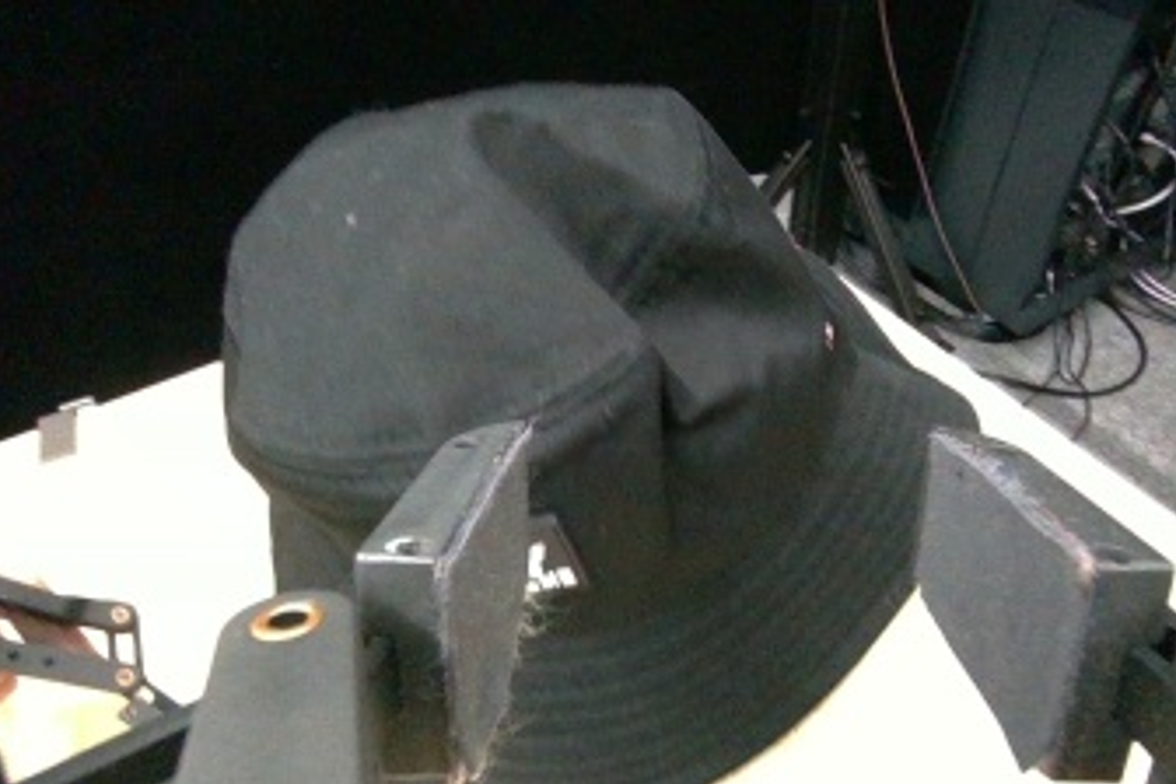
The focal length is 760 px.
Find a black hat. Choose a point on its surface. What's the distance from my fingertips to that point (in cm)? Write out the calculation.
Where the fingertips would meet: pixel (709, 478), depth ≈ 11.2 cm
Black hat: pixel (512, 257), depth ≈ 18.6 cm
Ahead = object depth − fingertip depth = 18.6 − 11.2 = 7.4 cm
Right of the fingertips ≈ -4.2 cm
Down from the fingertips ≈ -4.9 cm
Total distance = √(ahead² + right² + down²) = √(7.4² + (-4.2)² + (-4.9)²) = 9.8 cm
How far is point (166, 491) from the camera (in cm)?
44.5
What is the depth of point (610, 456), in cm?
19.0
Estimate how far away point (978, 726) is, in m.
0.334
